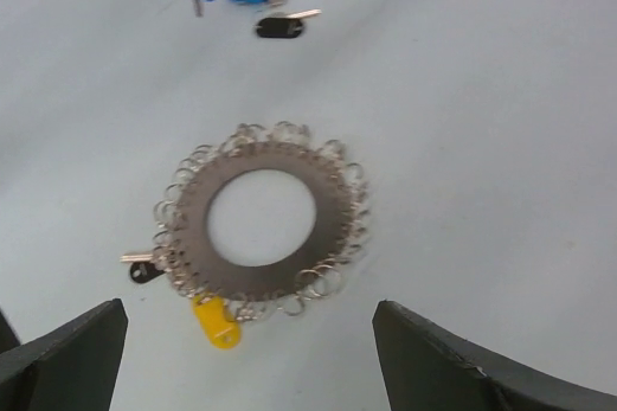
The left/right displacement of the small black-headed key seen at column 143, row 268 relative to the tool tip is 8.4 cm left.
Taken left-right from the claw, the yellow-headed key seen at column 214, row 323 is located 2.5 cm left.
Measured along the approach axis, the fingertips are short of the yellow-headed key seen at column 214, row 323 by 8.9 cm.
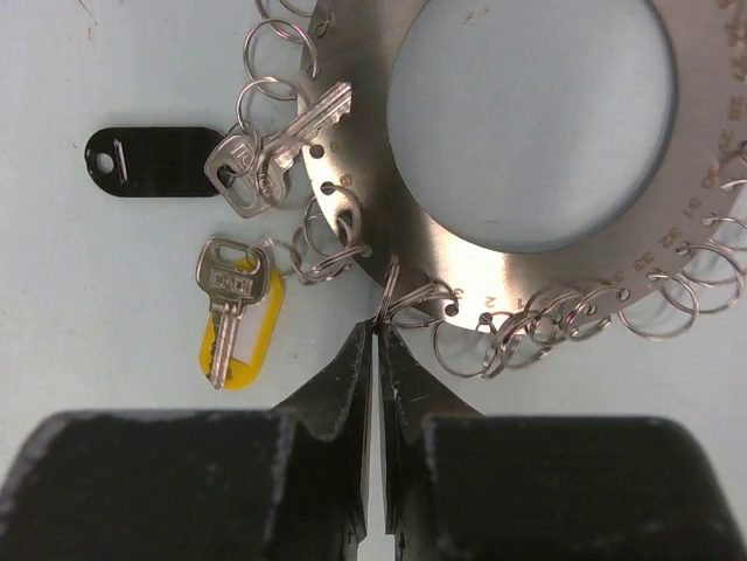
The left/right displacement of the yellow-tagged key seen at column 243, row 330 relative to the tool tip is 4.6 cm left.
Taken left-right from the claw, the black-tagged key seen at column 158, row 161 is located 7.0 cm left.
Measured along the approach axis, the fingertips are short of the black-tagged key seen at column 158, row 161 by 4.1 cm.
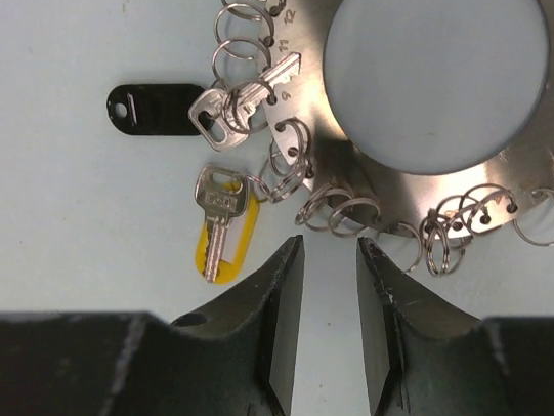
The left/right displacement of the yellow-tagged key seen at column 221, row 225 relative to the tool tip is 4.8 cm left.
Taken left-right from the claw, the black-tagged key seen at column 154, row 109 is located 7.5 cm left.
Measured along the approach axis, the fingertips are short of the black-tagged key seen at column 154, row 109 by 5.6 cm.
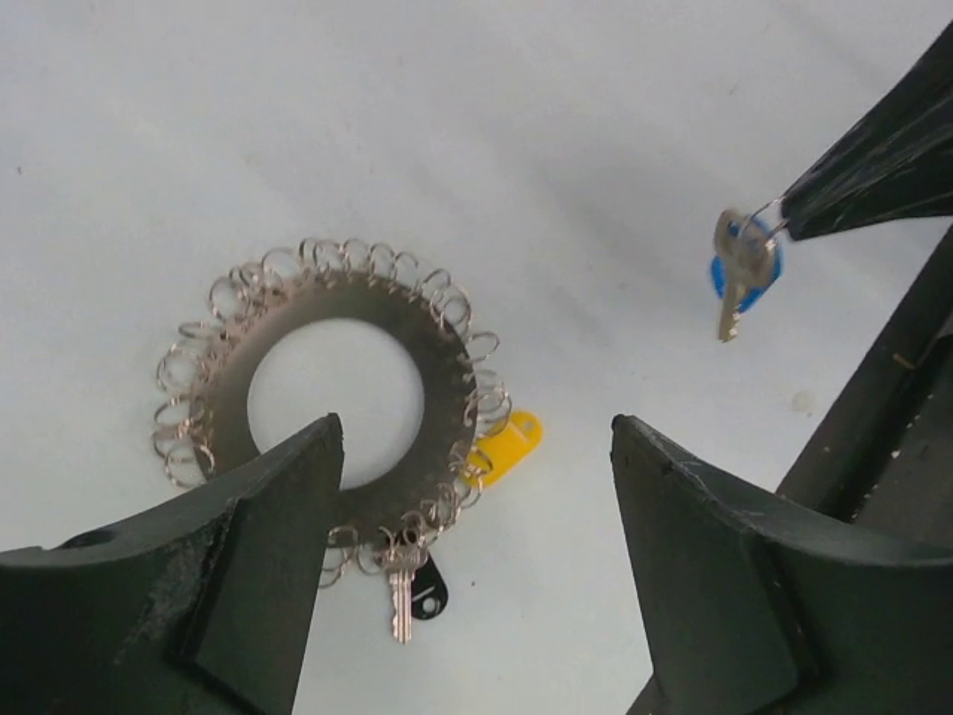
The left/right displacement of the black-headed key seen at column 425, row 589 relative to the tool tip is 2.5 cm left.
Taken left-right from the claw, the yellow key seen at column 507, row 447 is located 1.5 cm right.
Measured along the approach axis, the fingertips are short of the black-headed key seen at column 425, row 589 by 1.1 cm.
